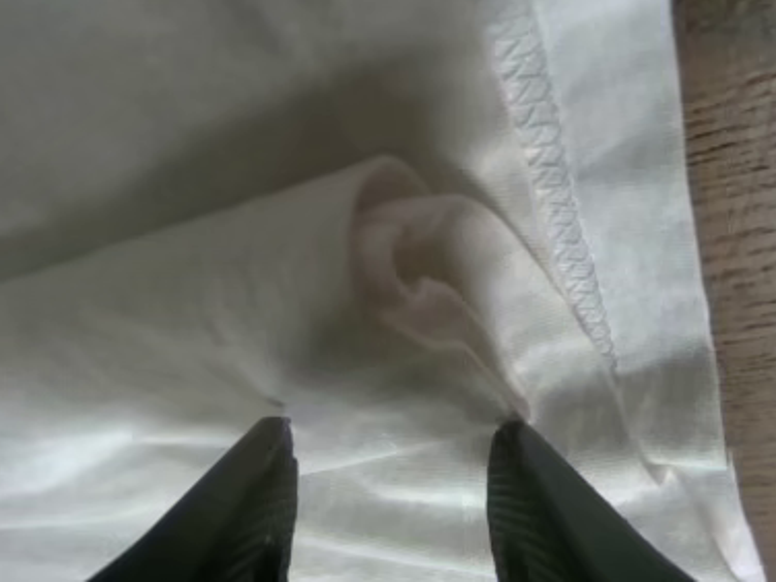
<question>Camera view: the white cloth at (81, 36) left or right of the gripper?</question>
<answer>left</answer>
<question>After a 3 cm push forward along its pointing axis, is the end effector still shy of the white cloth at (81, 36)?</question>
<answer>no</answer>
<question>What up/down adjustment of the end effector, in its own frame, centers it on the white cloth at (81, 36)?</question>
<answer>5.6 cm up</answer>
